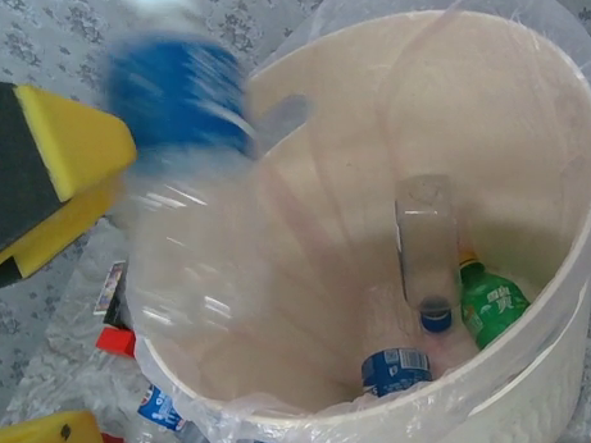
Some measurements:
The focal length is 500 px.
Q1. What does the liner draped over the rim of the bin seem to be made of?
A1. It seems to be made of thin, see-through plastic.

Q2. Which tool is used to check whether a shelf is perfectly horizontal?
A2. A spirit level

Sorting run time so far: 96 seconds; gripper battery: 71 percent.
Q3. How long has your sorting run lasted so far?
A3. The sorting run has lasted 96 seconds so far.

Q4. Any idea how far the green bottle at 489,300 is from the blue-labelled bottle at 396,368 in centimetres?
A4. 10.3 centimeters.

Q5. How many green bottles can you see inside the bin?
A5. There is one green bottle inside the bin.

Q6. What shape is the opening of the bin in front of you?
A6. The bin's opening is round.

